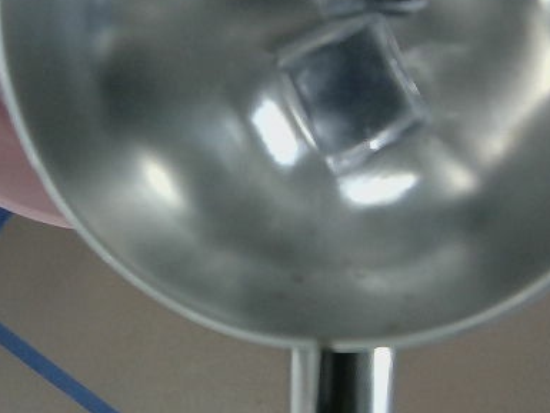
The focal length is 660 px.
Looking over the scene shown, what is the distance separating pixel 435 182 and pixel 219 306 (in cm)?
4.5

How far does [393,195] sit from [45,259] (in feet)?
0.84

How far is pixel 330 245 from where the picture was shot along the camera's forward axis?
118mm

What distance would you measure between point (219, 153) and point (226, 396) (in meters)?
0.25

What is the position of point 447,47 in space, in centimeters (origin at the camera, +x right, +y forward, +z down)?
(3.3, 12.4, -3.0)

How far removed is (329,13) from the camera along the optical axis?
123 millimetres

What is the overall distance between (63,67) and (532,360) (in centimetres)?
28.8

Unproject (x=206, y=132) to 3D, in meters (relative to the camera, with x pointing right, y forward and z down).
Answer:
(-0.013, 0.122, -0.014)

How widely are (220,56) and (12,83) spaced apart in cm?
3.7

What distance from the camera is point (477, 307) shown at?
0.11 meters

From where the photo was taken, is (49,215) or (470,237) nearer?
(470,237)

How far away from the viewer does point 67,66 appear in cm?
11.8

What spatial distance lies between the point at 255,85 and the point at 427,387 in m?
0.26

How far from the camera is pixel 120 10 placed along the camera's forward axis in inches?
4.78

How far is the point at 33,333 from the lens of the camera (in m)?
0.34

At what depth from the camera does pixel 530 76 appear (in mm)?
123

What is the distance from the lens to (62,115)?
0.12 metres

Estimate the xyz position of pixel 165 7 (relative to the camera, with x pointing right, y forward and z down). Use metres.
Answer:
(-0.020, 0.123, -0.037)

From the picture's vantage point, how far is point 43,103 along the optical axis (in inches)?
4.52
